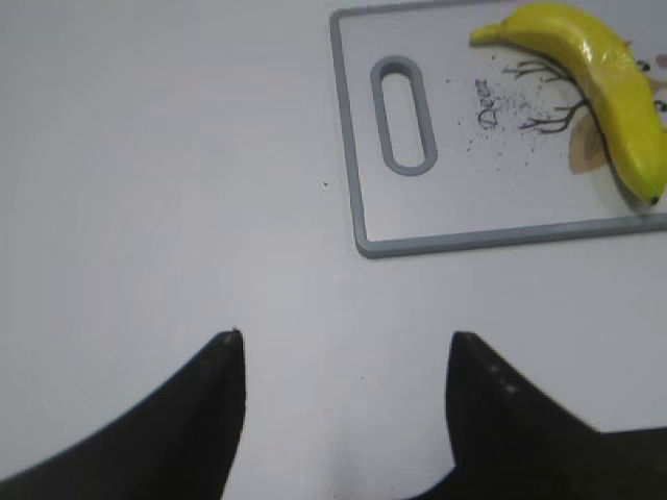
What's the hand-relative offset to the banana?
163 mm to the right; 80 mm up; 314 mm forward
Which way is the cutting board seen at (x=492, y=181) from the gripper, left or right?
right
